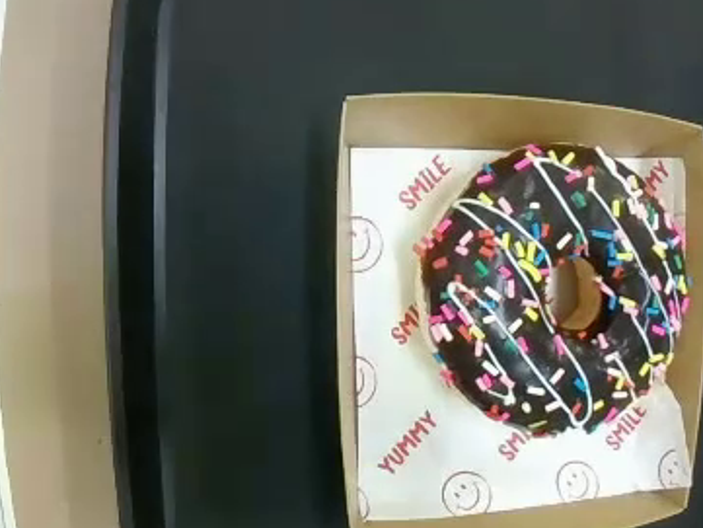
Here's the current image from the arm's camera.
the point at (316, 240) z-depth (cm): 21.8
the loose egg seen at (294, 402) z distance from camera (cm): Not in the image
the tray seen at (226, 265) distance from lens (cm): 21.5
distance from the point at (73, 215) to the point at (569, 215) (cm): 15.1
